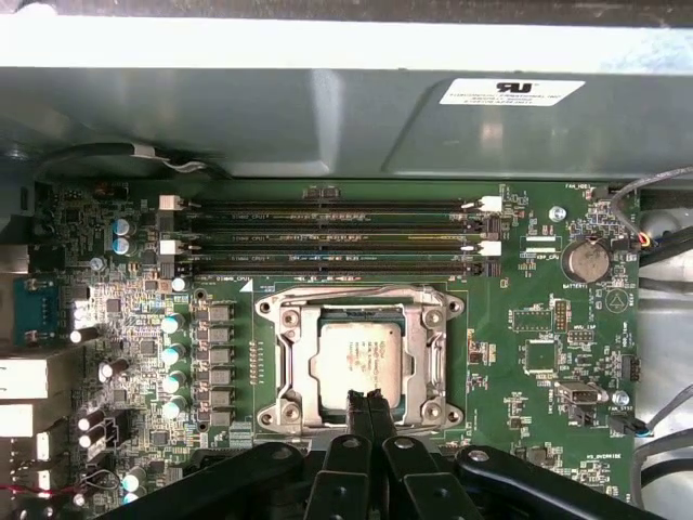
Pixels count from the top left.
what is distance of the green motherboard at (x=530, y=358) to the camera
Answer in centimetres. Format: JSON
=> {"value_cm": 22.0}
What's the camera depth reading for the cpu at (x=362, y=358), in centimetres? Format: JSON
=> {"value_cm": 21.0}
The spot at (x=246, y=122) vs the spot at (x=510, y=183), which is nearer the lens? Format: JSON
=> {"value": "spot at (x=246, y=122)"}
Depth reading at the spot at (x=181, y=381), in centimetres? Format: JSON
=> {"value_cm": 21.0}
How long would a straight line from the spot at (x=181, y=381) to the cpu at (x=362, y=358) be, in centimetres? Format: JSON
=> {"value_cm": 9.0}
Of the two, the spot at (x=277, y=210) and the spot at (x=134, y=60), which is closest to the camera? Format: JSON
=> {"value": "spot at (x=134, y=60)"}
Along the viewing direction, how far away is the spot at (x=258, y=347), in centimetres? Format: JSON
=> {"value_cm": 21.6}
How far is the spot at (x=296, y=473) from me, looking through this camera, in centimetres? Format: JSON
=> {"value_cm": 10.8}
